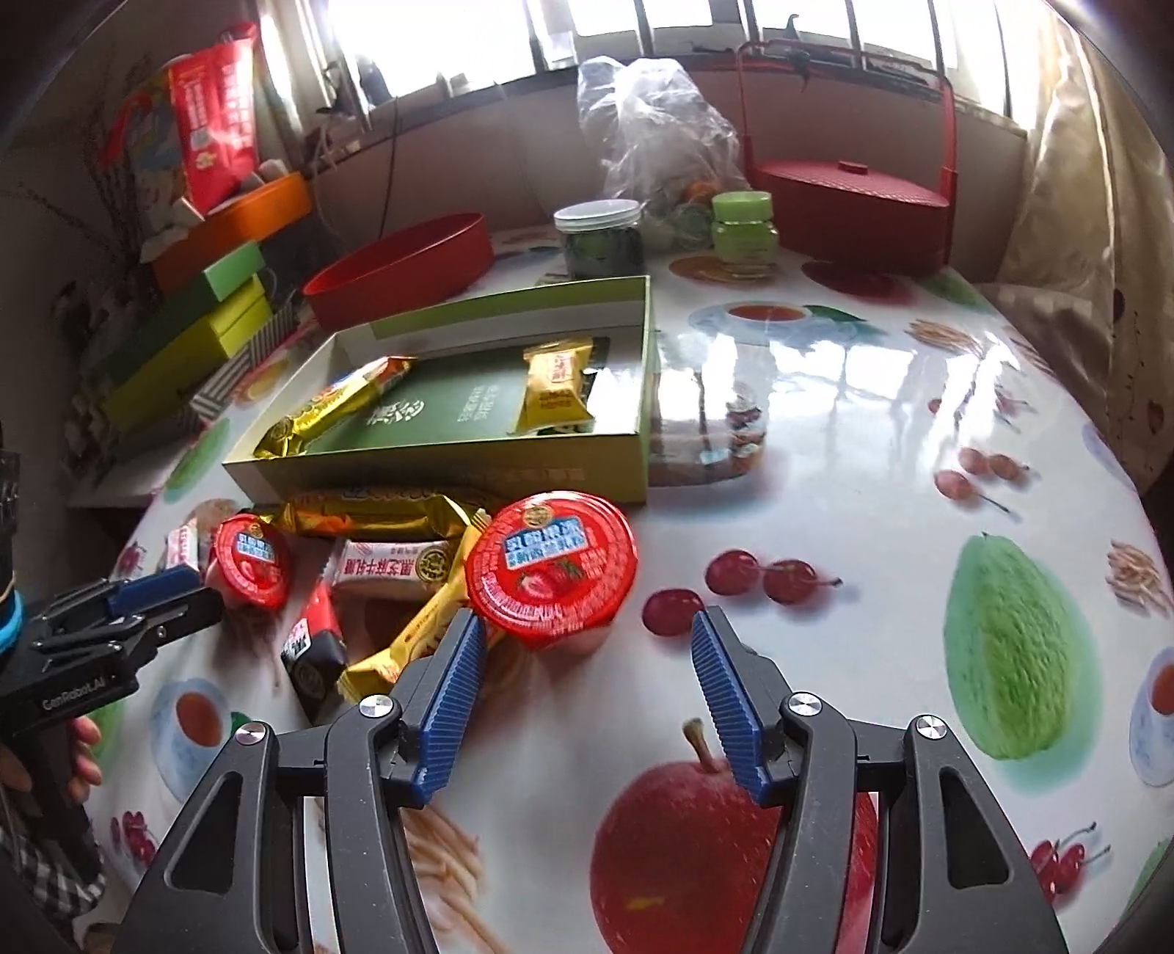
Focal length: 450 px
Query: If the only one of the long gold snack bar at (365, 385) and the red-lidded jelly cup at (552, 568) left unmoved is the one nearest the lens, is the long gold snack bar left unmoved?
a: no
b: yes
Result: a
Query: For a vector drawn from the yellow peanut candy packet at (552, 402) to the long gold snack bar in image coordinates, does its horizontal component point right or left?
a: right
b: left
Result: b
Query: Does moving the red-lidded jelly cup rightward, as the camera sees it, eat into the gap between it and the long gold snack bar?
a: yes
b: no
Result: b
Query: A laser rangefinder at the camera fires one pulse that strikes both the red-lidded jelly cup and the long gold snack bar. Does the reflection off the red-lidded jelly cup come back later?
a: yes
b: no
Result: b
